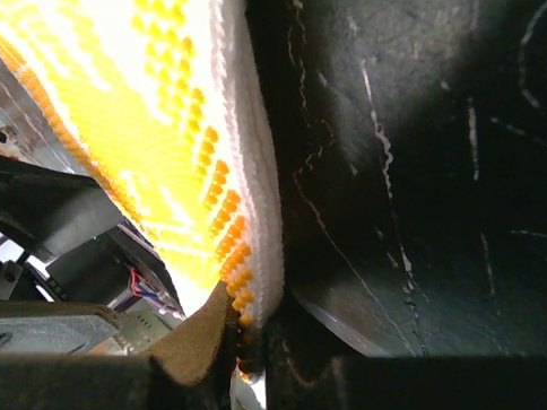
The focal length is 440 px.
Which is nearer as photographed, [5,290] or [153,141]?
[153,141]

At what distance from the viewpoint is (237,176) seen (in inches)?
3.24

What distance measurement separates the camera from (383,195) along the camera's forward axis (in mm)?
76

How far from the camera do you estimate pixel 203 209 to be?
0.10 meters

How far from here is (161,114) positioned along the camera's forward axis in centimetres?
9.2

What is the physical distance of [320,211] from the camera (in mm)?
97

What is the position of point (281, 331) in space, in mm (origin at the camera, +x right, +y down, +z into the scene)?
(2, 26, 90)

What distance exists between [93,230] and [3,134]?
0.49 m

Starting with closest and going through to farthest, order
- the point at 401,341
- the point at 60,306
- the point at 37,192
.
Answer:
the point at 401,341 < the point at 60,306 < the point at 37,192

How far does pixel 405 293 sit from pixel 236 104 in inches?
2.07

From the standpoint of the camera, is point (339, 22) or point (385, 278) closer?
point (339, 22)

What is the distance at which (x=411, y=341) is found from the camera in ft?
0.35

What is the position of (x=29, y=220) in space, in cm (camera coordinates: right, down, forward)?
(-12.0, 0.8, 21.4)

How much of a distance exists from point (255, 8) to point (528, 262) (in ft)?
0.18

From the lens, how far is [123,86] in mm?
97

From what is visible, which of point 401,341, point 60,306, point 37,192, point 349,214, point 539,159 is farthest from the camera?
point 37,192

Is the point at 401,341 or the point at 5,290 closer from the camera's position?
the point at 401,341

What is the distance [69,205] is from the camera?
8.24 inches

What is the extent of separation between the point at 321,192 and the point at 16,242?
197 millimetres

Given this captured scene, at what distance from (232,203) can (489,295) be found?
4.9 centimetres

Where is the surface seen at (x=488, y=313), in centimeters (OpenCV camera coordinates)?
(3.7, 1.9, 7.7)

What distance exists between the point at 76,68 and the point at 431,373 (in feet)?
0.36

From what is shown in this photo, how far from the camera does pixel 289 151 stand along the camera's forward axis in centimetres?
8.9
